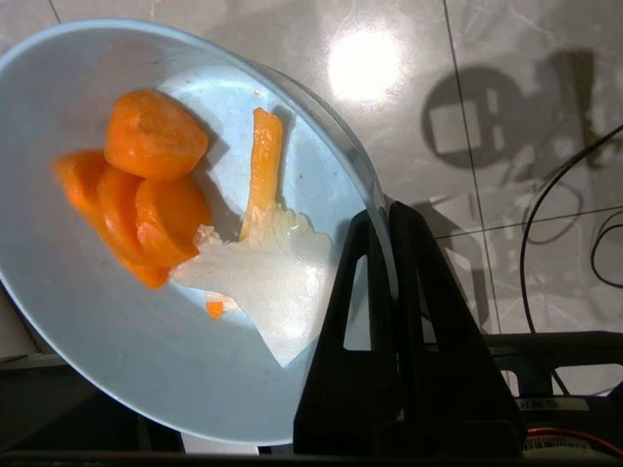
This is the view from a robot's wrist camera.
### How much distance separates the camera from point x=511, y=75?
~56.5 cm

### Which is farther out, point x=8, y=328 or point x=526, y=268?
point x=8, y=328

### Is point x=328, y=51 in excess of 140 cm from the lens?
no

